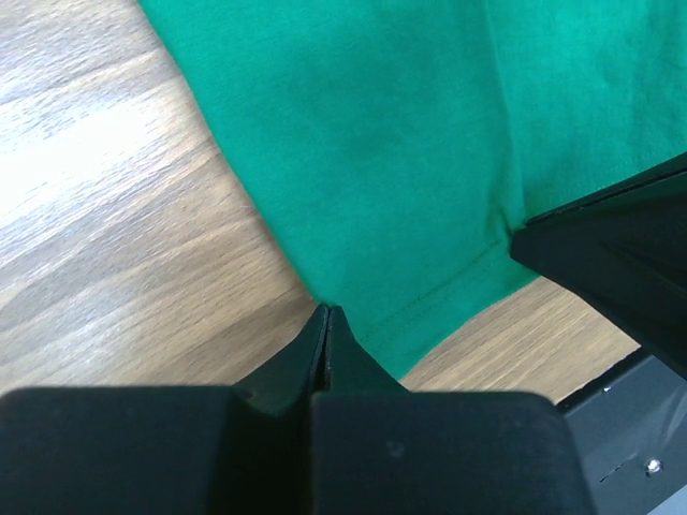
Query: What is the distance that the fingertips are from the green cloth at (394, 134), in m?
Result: Around 0.069 m, I'd say.
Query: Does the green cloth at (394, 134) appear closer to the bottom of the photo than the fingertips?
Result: No.
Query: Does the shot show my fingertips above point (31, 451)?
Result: Yes.
